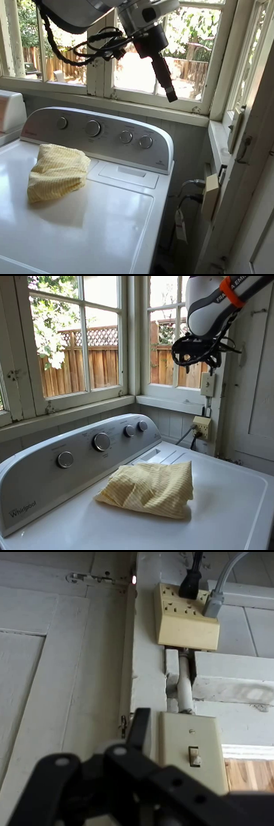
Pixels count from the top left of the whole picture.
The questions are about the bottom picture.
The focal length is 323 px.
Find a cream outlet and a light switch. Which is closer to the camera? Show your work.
Cream outlet: at (189, 630), depth ≈ 44.0 cm
Light switch: at (192, 740), depth ≈ 35.0 cm
Comparison: 35.0 < 44.0
Answer: light switch
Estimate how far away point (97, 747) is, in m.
0.394
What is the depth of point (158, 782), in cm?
9.0
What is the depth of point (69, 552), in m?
0.638
